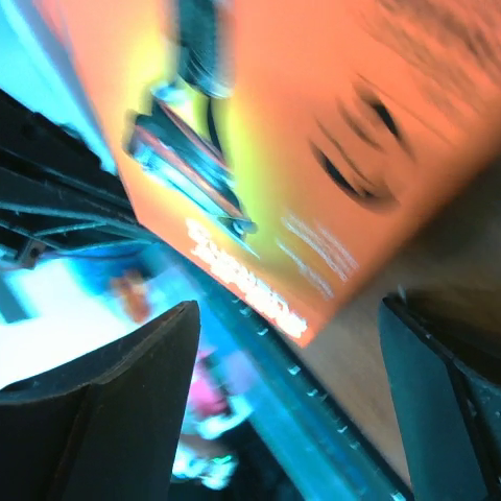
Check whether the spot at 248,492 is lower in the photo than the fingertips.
yes
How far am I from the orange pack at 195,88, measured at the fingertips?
8.0 centimetres
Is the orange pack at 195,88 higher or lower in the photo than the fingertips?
higher
